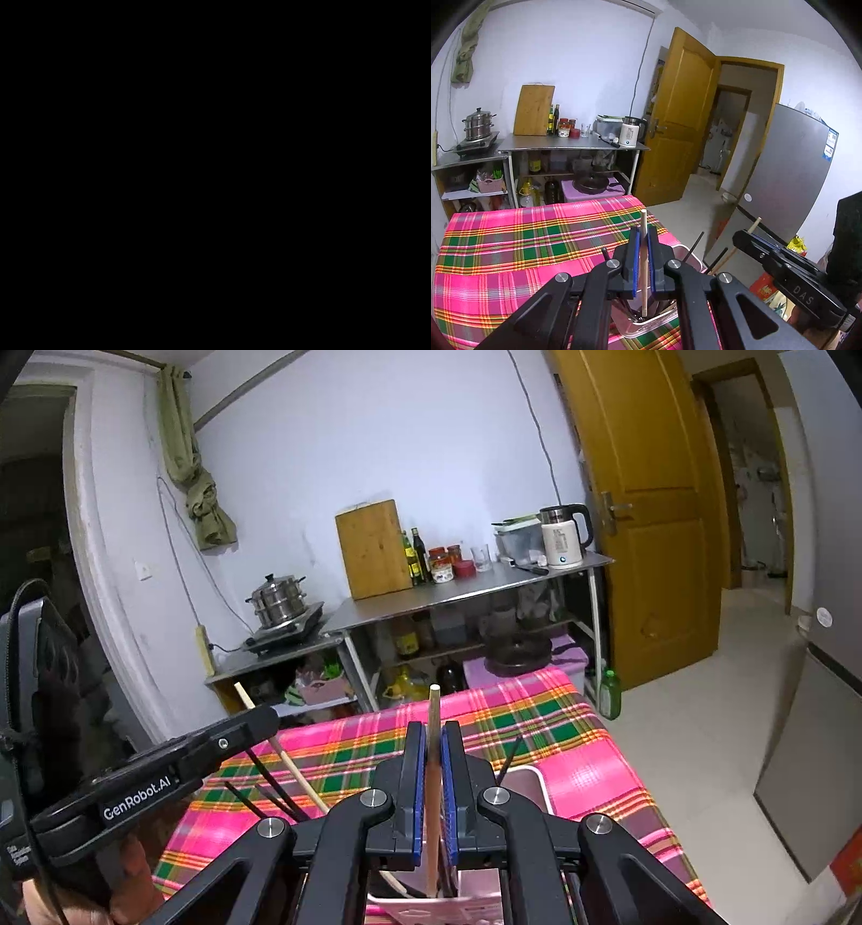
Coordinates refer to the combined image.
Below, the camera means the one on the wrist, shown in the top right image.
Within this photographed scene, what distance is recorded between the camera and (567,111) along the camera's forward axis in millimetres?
1261

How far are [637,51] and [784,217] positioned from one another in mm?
1896

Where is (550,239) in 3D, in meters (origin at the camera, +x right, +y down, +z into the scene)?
(-0.252, 0.137, 0.376)

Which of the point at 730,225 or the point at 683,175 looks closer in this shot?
the point at 730,225

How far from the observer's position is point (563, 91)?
1.142 metres

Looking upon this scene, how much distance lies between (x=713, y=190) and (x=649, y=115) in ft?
6.291

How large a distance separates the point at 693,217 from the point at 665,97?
1399 millimetres

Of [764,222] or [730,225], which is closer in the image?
[764,222]

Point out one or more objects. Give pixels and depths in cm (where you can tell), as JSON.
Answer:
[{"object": "light wooden chopstick", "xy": [644, 258]}, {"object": "wooden door", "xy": [681, 115], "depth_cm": 153.6}, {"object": "grey fridge", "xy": [792, 172]}, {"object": "pale pink utensil holder", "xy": [646, 324], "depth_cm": 18.4}]

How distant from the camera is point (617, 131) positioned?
1.384 metres

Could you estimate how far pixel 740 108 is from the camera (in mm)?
2631

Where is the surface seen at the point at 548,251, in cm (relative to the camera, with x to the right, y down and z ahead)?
(-24.0, 15.7, 34.0)

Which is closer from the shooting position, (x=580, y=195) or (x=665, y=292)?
(x=665, y=292)

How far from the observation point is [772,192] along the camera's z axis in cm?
80.9

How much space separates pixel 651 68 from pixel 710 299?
192.7 cm

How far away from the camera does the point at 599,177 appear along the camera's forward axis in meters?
1.435

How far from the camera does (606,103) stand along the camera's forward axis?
4.680ft

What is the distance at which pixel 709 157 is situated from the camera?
11.728 feet
